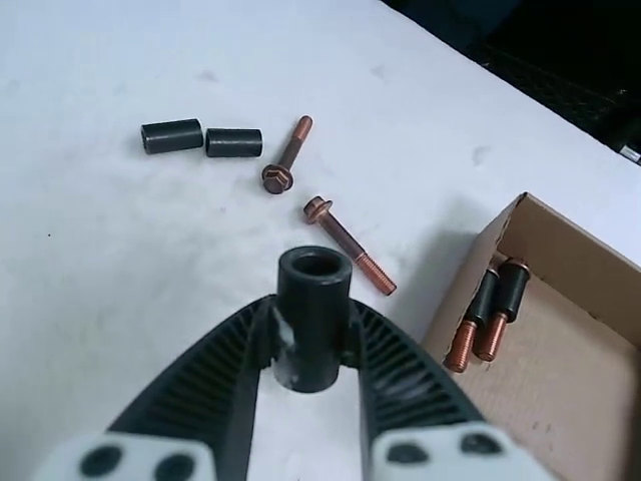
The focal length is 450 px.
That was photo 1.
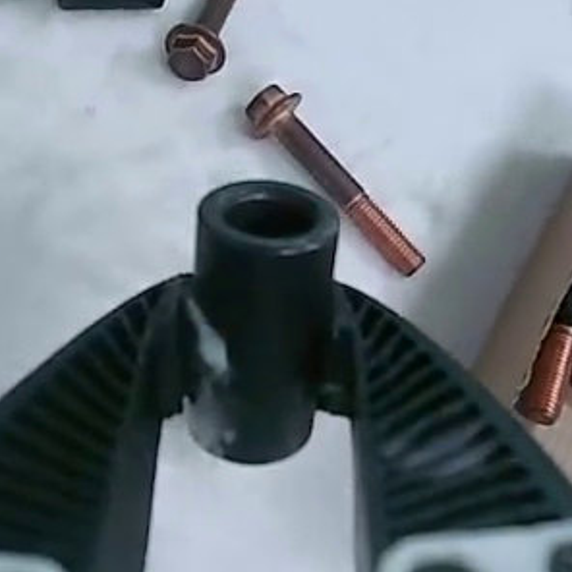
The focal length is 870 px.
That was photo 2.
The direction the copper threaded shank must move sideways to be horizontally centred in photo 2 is left.
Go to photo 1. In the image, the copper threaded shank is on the right.
